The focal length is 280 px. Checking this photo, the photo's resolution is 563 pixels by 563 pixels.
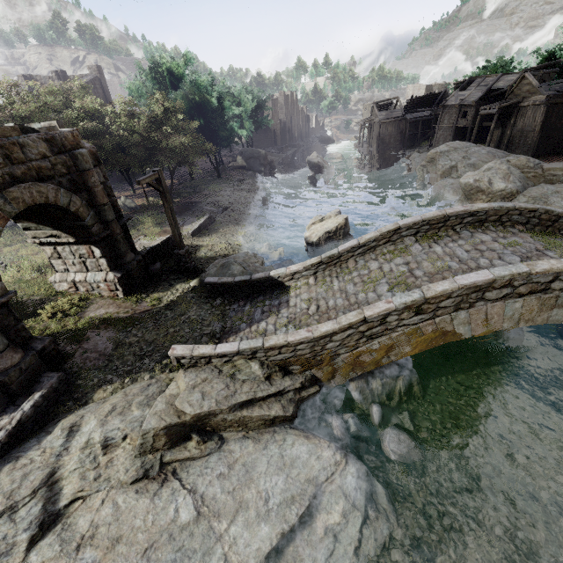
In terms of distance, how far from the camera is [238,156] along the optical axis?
4603 cm

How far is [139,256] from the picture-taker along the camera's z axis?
12430 millimetres

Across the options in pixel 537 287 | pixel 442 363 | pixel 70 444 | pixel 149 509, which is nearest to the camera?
pixel 149 509

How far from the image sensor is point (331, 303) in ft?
29.9

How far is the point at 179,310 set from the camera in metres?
11.1

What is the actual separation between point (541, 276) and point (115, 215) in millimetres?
13909

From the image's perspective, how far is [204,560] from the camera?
18.1 ft

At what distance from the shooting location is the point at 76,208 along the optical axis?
31.5 ft

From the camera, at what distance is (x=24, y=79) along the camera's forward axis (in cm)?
3641

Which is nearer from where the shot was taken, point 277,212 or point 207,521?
point 207,521

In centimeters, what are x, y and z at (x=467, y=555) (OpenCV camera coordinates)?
(396, 583, 599)

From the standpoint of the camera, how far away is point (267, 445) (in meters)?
7.00

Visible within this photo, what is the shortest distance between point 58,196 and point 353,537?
12.3 m

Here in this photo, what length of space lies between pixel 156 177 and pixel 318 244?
31.3 ft

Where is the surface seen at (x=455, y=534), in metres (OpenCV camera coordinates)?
(3.86, 5.62, 6.26)

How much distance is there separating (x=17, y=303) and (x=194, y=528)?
34.4 ft

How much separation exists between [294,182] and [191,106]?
1597 cm

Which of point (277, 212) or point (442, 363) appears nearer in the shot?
point (442, 363)

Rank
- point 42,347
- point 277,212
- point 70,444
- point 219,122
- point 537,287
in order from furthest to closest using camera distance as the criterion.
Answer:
point 219,122 > point 277,212 > point 42,347 > point 70,444 > point 537,287

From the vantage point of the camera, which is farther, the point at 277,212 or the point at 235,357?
the point at 277,212

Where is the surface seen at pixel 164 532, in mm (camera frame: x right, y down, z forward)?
(-2340, 5043, 5652)

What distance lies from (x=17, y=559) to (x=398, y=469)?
8.23m

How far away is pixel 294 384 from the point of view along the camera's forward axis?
785 centimetres
